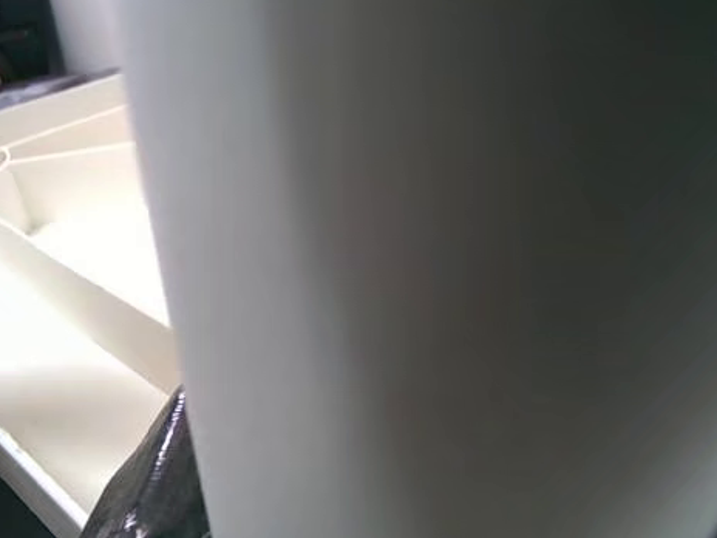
Q1. I want to know how far the spot at (x=173, y=144) is from the camera. Measure in cm.
A1. about 5.7 centimeters

Q2. I want to know how far the spot at (x=226, y=248) is from the camera. Measure in cm.
A2. about 5.6 centimeters

Q3. I want to know how far the spot at (x=135, y=529) is from the camera. Measure in cm.
A3. about 5.9 centimeters

Q4. I want to know how far the spot at (x=468, y=85) is from the camera. Measure in cm.
A4. about 4.4 centimeters

Q5. I want to know how far the spot at (x=598, y=124) is from the camera. Measure in cm.
A5. about 4.4 centimeters

